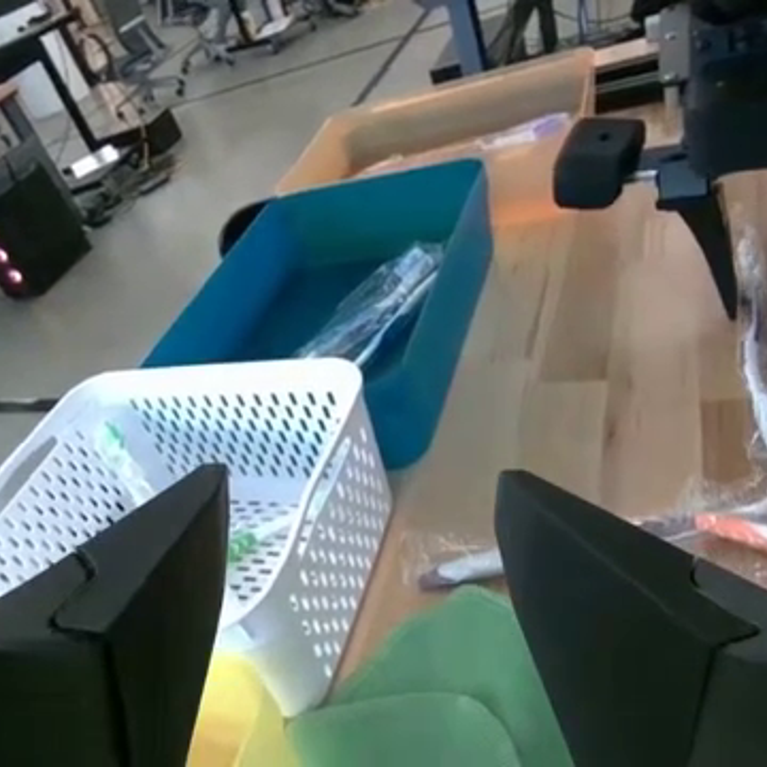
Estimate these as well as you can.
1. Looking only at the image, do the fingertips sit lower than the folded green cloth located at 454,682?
No.
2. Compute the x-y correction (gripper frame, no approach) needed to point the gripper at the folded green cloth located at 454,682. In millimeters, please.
Shift 47 mm to the right and 147 mm down.
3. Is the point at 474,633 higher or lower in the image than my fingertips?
In the image, the point at 474,633 appears lower than the fingertips.
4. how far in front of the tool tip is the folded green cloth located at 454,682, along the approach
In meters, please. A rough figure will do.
0.12 m more.
